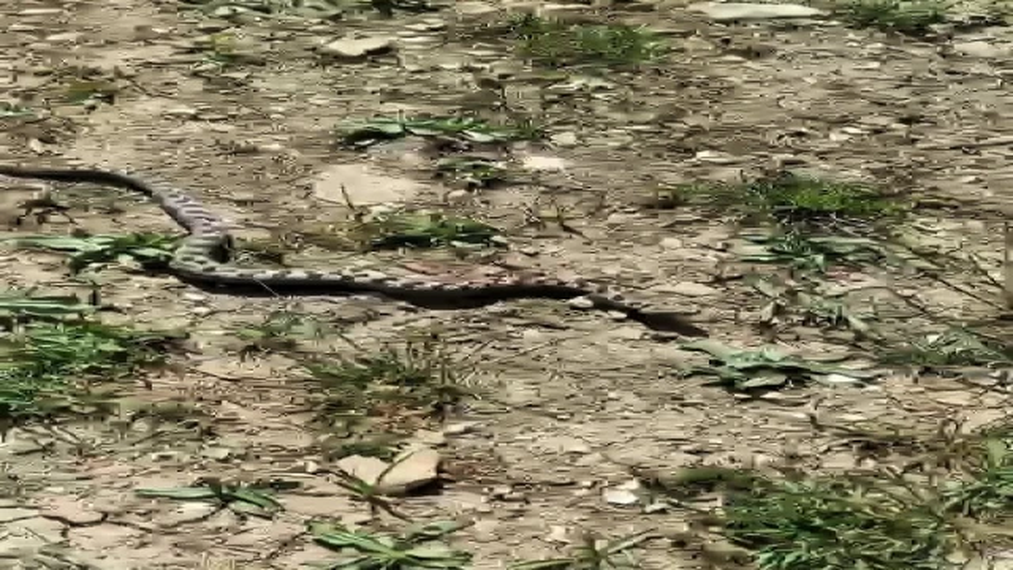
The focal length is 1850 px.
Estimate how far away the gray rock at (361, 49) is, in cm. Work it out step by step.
Edges: (318, 48), (394, 47)
Real size ≈ 27.1 cm
Apparent size = √((394 - 318)² + (48 - 47)²) = 76 px
Depth = focal length · real size / apparent size = 1850 · 27.1 / 76 = 659.7 cm
